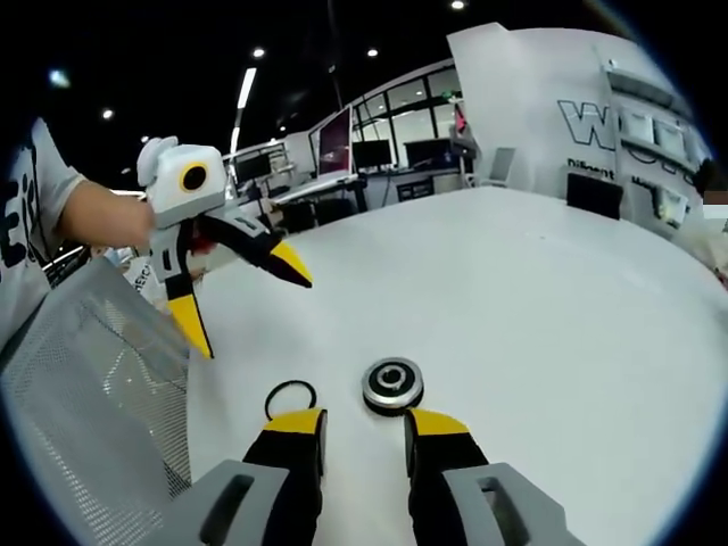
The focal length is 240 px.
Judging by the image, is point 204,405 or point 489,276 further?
point 489,276

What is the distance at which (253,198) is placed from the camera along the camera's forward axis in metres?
2.97

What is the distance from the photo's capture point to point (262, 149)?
3.70 meters

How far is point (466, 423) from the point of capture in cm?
13.2

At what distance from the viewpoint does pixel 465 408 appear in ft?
0.47

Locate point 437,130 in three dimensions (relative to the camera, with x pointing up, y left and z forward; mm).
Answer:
(2096, -933, 2532)

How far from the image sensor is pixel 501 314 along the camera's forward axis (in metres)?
0.22

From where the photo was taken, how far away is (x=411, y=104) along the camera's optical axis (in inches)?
101.72

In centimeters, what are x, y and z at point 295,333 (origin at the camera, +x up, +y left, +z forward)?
(-4.6, 7.5, 24.6)

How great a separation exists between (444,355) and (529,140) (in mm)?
2186

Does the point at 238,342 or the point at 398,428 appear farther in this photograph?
the point at 238,342

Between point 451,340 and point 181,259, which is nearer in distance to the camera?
point 181,259

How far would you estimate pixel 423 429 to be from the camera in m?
0.08

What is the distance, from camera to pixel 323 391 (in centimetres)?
17.7

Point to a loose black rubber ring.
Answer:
(292,397)

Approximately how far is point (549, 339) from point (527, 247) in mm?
230

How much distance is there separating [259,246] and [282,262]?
2.7cm

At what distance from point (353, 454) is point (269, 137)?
502.7 centimetres
